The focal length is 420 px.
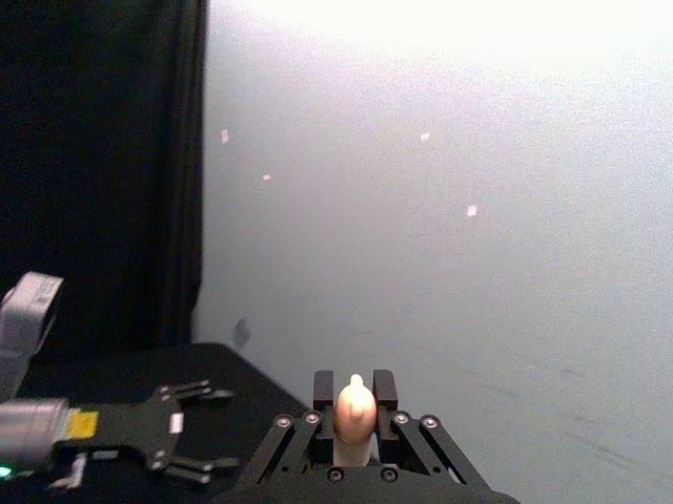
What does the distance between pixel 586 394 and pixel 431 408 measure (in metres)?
0.18

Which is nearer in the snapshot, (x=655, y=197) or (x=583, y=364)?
(x=655, y=197)

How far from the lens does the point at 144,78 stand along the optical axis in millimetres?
913

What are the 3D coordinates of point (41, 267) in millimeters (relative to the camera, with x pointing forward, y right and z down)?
(852, -609, 31)

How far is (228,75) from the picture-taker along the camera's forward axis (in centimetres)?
88.7

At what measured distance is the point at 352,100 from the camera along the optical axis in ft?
2.00

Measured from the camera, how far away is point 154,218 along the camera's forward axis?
3.202 ft

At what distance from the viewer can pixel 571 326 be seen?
39.3 centimetres

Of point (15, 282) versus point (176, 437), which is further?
point (15, 282)

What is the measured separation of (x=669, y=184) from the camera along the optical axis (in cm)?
33.6

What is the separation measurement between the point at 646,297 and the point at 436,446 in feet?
1.06

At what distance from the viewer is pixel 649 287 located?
13.67 inches

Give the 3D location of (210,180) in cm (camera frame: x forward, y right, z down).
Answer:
(95.4, -28.5, -16.7)

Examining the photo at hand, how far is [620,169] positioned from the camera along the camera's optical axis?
361 millimetres

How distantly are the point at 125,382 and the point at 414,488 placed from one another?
2.474ft

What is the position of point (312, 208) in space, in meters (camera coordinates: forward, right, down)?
(0.679, -0.036, -0.072)

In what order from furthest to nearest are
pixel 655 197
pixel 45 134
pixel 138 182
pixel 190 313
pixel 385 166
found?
pixel 190 313, pixel 138 182, pixel 45 134, pixel 385 166, pixel 655 197

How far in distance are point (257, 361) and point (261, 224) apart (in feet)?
0.89

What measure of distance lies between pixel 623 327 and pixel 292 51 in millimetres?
637

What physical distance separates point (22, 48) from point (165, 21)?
28.7 cm

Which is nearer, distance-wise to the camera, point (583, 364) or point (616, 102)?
point (616, 102)

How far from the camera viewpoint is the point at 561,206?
39.8 centimetres

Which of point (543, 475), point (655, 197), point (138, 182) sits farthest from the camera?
point (138, 182)
